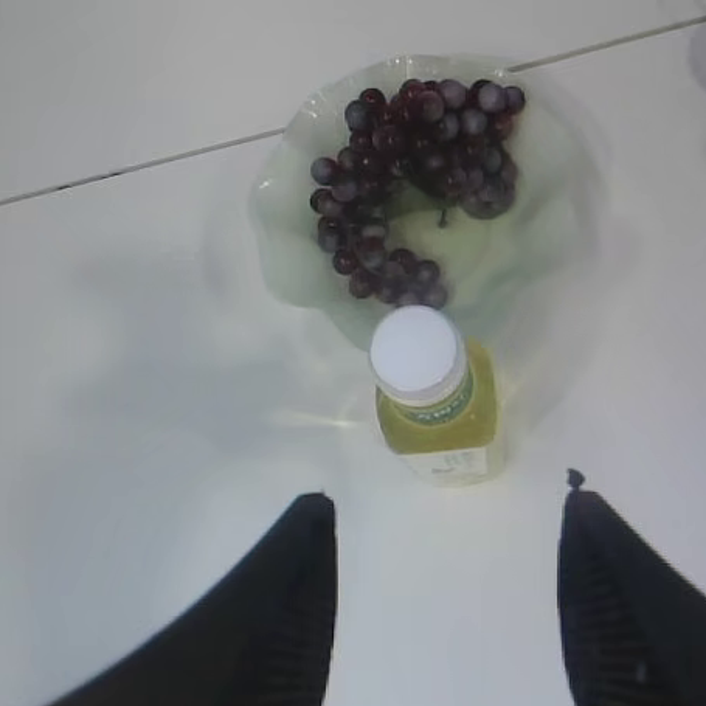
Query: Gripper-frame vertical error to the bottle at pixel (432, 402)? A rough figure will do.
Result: down by 7 cm
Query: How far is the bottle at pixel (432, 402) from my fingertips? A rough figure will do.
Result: 21 cm
